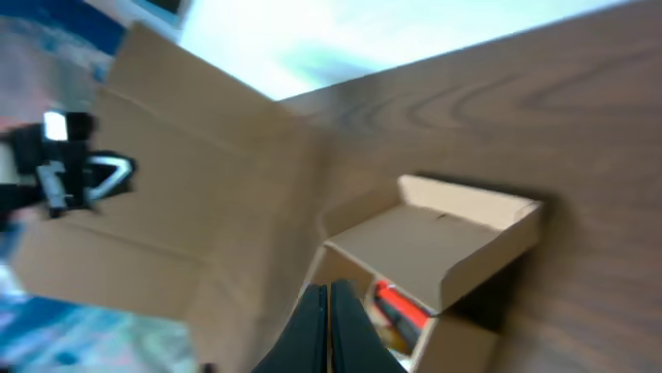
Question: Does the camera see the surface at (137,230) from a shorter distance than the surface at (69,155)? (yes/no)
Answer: no

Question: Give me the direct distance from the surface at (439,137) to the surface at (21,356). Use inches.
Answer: ~49.0 inches

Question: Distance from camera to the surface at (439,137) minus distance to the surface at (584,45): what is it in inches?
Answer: ~4.9 inches

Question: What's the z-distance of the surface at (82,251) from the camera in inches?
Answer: ~37.9 inches

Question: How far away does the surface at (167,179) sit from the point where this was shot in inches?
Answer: ~41.2 inches

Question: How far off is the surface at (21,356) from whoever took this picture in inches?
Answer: ~36.9 inches

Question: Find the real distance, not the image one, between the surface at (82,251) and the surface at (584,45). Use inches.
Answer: ~47.5 inches

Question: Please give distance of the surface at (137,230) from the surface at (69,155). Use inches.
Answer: ~25.8 inches

